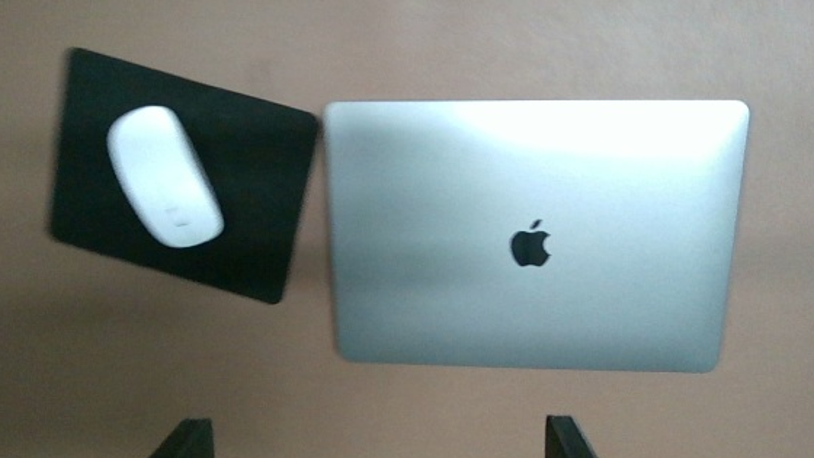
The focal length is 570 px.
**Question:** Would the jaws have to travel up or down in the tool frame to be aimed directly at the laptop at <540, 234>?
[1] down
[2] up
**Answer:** 2

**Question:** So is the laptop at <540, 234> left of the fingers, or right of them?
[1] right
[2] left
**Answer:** 1

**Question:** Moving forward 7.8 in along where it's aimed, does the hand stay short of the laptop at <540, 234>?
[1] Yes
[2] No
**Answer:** 1

